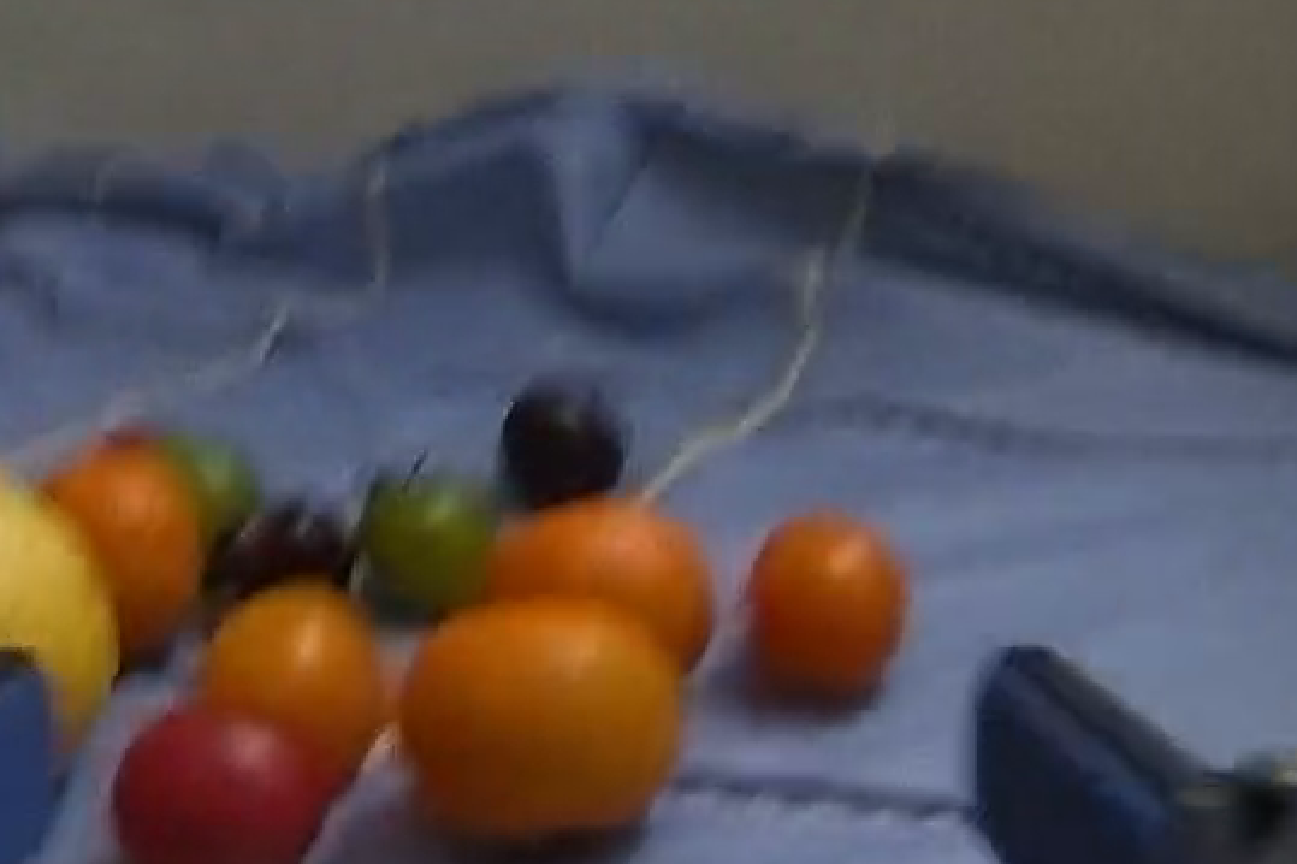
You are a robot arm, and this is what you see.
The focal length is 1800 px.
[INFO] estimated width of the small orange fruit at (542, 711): 0.04 m
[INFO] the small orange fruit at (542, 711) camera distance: 0.25 m
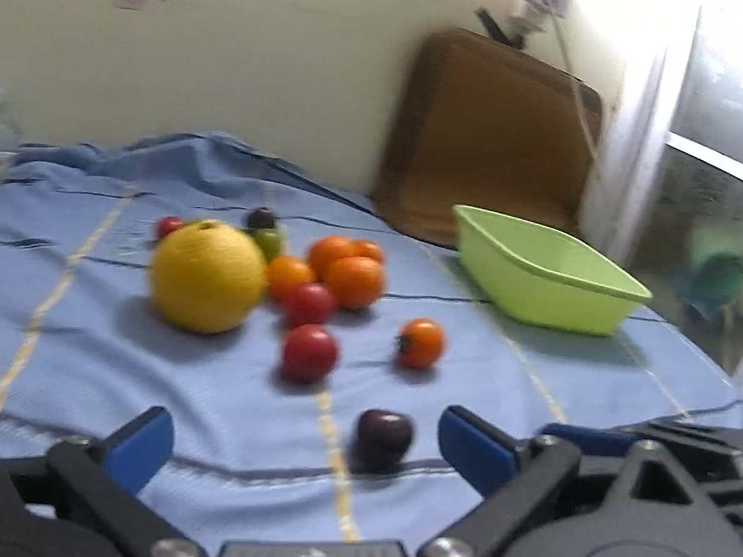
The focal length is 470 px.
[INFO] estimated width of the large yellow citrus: 0.06 m
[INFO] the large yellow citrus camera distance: 0.24 m
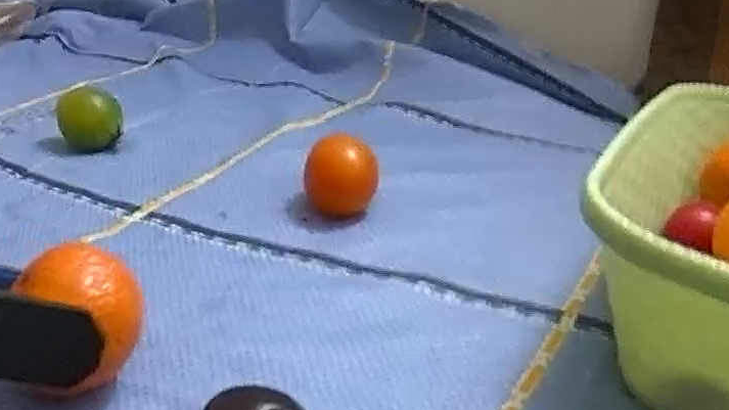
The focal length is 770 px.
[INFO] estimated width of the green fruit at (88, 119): 0.03 m
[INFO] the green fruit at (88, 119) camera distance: 0.34 m
